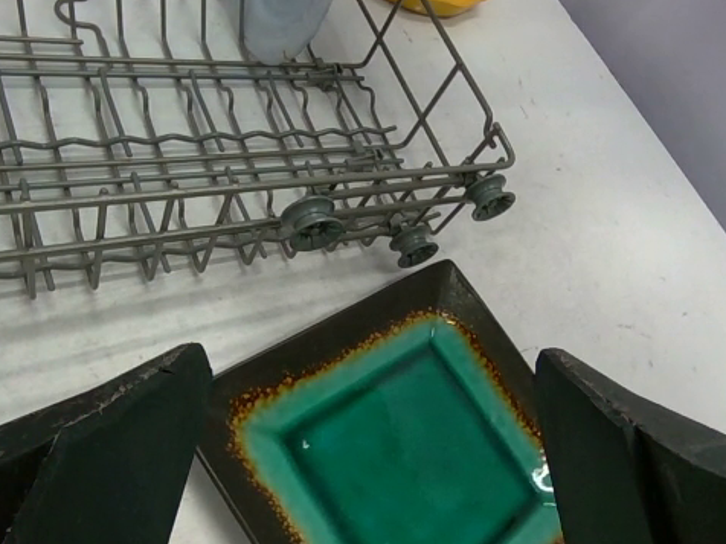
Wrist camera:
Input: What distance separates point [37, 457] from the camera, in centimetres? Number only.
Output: 8.2
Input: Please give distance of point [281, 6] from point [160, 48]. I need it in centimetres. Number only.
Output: 9.2
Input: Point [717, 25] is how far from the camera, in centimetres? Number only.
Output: 63.4
